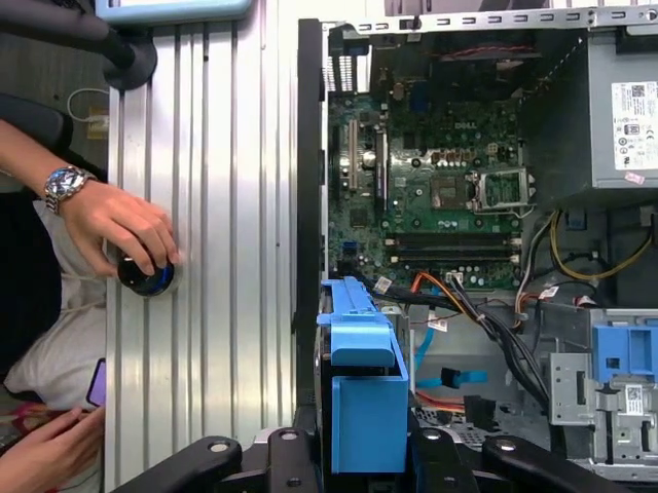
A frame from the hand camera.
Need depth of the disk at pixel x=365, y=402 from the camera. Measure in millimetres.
105 mm.
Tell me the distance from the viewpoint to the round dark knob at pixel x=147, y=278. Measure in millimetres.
495 mm.
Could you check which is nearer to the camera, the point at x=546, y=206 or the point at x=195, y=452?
The point at x=195, y=452.
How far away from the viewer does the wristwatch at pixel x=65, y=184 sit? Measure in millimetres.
514 mm.
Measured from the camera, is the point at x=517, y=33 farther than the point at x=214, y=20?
No.
